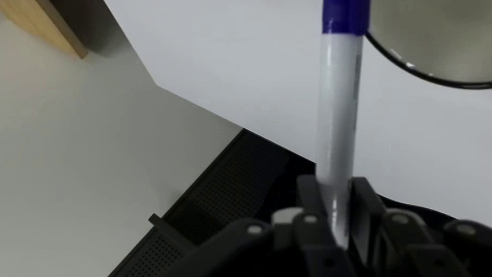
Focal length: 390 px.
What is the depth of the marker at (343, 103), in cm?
14.4
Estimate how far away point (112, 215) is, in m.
0.99
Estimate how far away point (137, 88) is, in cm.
115.7
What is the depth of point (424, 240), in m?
0.12
